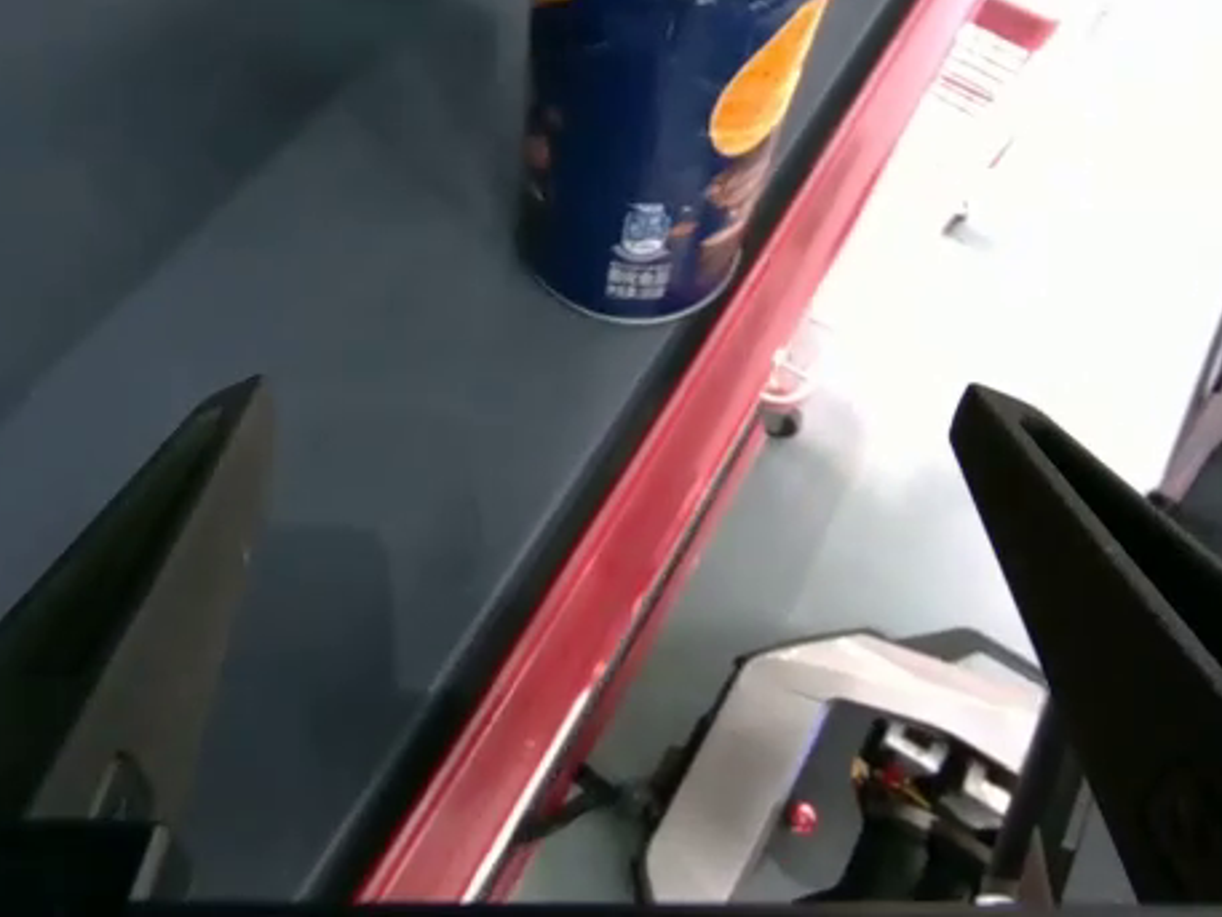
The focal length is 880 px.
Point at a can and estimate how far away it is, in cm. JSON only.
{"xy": [672, 33], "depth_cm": 17.4}
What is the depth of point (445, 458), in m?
0.23
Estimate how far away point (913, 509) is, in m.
1.28
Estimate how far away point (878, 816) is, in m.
0.95
